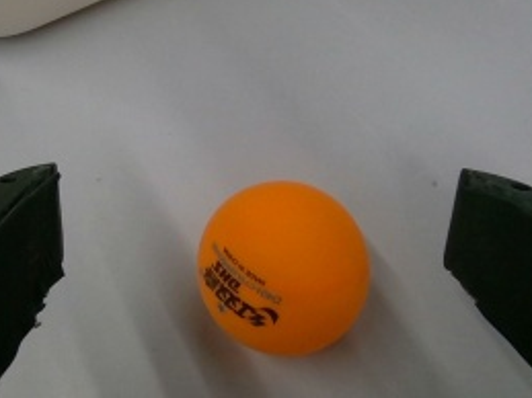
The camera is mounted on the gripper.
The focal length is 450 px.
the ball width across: 3.8 centimeters.
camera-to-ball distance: 9.1 centimeters.
